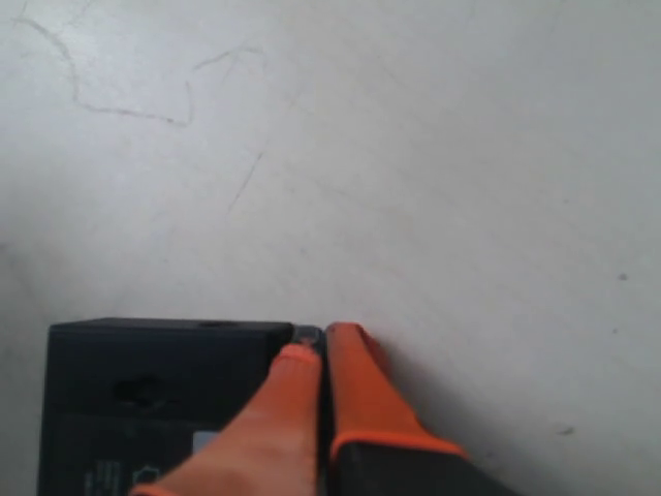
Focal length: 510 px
What's the range from the camera to pixel x=29, y=164, in centimeters? No need to be exact.
14

what depth is pixel x=612, y=285 at
Report lengths in centimeters. No need to be exact.
12

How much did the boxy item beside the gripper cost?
Can't tell from the photo.

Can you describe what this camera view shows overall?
Two orange gripper fingers reach in from the bottom of the view over a pale surface with dark scratches and specks. A black, box-shaped object with light markings on it sits at the lower left, next to the fingers. The rest of the surface is mostly empty.

At what distance from the camera does pixel x=61, y=153 appear, in centimeters? No need to be exact.
14

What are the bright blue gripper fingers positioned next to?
The gripper fingers are orange, not blue, and they are next to a black boxy object.

